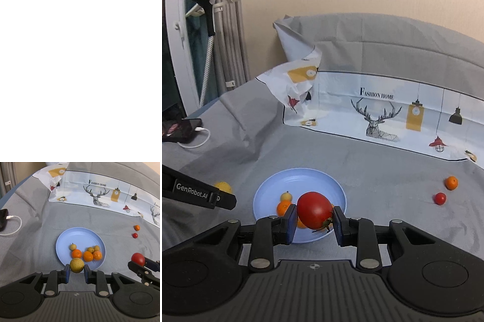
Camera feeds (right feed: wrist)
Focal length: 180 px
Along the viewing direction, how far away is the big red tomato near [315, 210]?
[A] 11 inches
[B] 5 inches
B
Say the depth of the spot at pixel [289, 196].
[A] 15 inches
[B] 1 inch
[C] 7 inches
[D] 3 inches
A
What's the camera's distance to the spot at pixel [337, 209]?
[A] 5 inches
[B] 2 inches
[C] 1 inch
A
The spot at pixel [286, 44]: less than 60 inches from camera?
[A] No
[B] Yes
B
